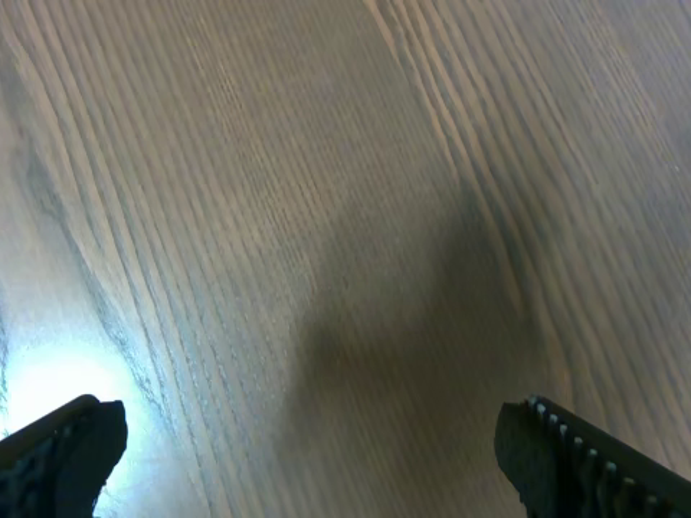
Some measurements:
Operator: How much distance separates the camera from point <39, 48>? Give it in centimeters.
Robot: About 22.5 centimeters from the camera.
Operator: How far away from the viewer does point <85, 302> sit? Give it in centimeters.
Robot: Approximately 21.1 centimeters.
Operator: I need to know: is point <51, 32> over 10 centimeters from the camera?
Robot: Yep
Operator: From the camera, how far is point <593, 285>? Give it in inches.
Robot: Estimated at 10.5 inches.
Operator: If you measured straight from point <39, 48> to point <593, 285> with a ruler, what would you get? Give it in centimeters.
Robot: Roughly 31.9 centimeters.
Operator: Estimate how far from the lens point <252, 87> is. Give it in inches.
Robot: Depth: 9.6 inches.
